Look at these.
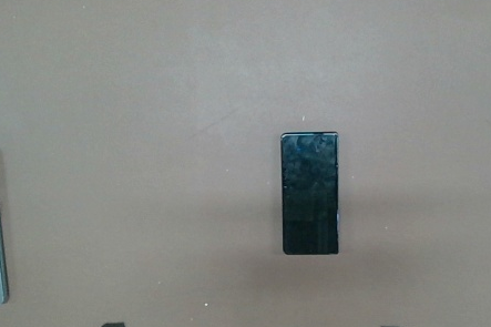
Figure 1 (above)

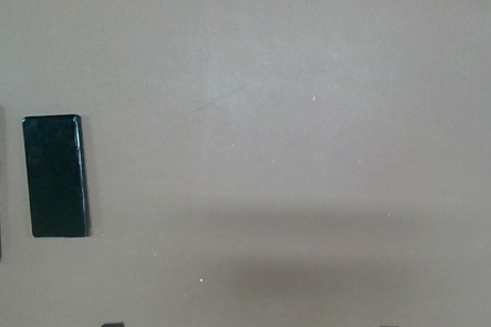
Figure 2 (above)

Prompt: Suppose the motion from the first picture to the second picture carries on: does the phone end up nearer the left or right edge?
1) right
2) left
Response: 2)

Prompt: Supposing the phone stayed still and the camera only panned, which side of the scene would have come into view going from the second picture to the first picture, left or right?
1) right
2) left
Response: 2)

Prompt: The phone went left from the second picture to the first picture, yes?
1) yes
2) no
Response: 2)

